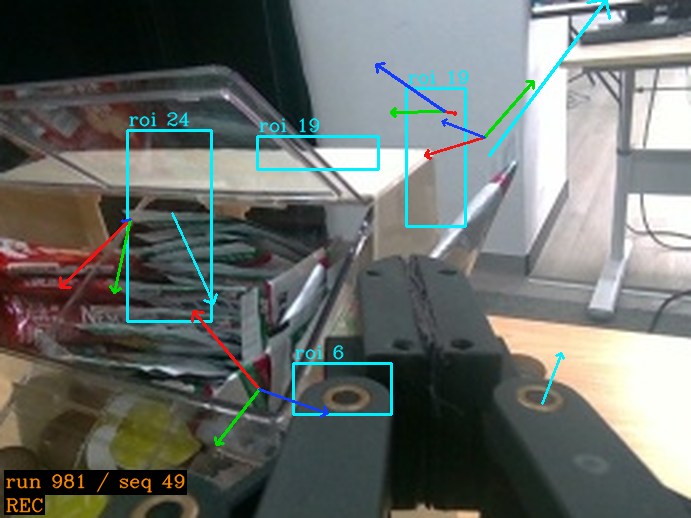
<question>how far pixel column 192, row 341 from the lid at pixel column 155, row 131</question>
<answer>9.2 cm</answer>
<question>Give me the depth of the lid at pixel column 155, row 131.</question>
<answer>20.8 cm</answer>
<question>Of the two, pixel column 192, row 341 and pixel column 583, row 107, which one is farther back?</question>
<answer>pixel column 583, row 107</answer>
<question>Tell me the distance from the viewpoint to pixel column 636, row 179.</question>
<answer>178.6 cm</answer>
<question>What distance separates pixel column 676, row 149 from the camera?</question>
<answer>170.8 cm</answer>
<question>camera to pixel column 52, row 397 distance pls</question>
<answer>37.5 cm</answer>
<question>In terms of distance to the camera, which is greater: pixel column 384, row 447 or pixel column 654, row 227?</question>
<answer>pixel column 654, row 227</answer>
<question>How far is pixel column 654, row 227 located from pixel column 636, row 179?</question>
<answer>46.7 cm</answer>
